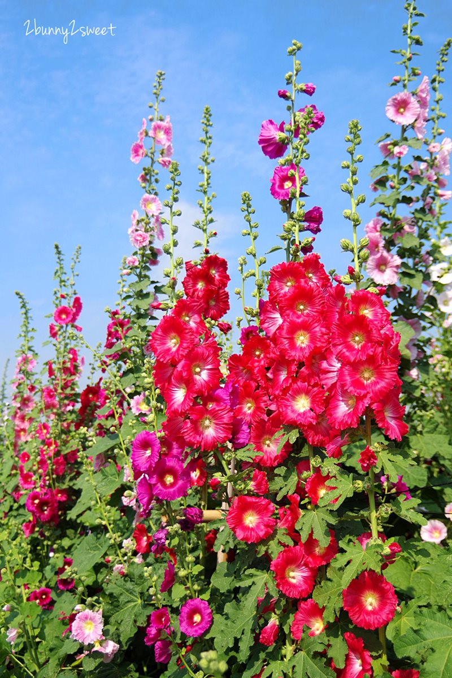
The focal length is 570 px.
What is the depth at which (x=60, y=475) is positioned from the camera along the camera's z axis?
4.12m

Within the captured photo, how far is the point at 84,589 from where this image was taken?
260cm

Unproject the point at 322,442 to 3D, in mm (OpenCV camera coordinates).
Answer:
(314, 336, 1863)

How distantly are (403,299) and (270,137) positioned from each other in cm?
159

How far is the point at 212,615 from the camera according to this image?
209 centimetres

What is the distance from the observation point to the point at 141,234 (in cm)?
350

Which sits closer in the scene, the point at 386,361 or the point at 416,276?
the point at 386,361

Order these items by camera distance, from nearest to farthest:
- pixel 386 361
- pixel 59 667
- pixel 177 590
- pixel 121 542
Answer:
pixel 386 361
pixel 177 590
pixel 59 667
pixel 121 542

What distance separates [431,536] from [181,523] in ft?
6.21

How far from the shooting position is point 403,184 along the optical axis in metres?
3.58

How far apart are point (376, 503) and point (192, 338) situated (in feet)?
2.99

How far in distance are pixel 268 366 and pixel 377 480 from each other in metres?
0.70

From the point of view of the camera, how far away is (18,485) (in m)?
4.57

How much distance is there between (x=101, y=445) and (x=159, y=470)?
126 centimetres

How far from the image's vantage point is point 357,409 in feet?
5.37

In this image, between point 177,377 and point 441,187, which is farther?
point 441,187

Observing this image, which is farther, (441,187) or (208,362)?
(441,187)

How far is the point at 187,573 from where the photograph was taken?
214 centimetres

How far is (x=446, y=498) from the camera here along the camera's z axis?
3.44m

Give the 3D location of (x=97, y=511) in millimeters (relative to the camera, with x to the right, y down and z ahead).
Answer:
(-685, 920, 3061)

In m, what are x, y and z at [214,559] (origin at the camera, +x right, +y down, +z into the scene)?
(-0.06, 1.09, 2.84)

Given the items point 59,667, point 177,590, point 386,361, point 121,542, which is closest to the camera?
point 386,361

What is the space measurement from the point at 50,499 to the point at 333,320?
9.27ft
